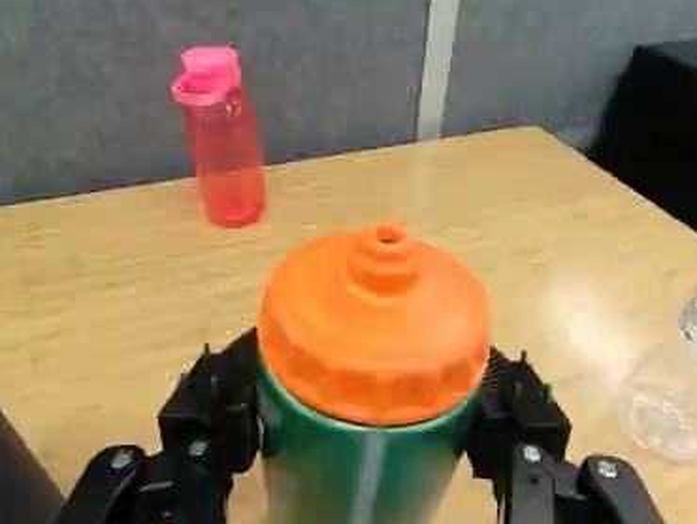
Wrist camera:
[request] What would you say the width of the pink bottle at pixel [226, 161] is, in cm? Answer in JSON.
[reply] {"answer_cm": 6.4}
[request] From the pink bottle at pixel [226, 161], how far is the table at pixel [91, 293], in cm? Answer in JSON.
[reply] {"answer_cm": 17.3}
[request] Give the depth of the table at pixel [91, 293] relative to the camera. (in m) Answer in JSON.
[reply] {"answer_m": 0.411}
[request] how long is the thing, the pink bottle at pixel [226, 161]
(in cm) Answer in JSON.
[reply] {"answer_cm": 17.5}
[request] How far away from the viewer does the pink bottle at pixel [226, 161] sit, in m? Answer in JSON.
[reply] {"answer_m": 0.424}
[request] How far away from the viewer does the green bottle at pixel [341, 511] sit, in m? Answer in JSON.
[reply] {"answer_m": 0.137}
